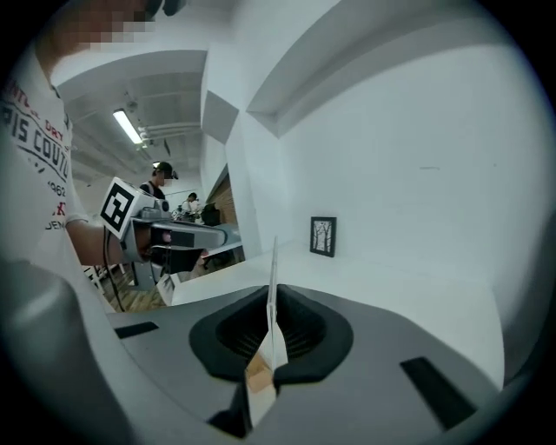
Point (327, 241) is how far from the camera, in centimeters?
Roughly 49 centimeters.
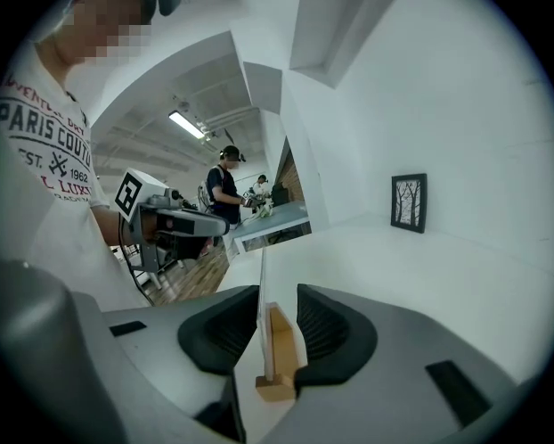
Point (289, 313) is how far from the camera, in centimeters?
Roughly 21 centimeters.
